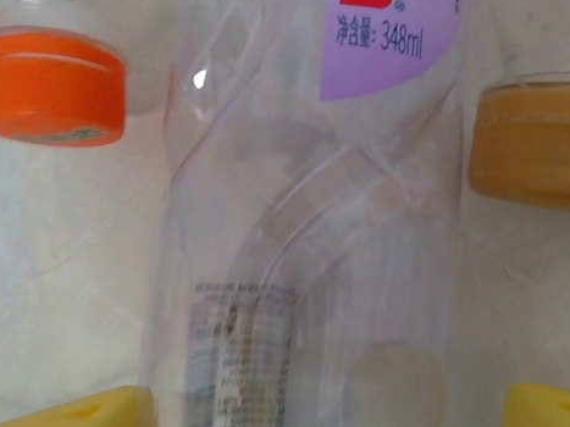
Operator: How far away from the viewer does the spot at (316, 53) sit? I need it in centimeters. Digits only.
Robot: 7.0
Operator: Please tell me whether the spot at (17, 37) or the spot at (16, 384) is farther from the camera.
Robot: spot at (16, 384)
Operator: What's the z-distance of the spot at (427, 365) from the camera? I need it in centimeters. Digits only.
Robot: 10.8
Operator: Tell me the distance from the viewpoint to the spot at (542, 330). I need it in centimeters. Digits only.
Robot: 10.0
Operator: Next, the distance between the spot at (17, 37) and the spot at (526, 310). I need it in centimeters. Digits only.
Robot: 12.4
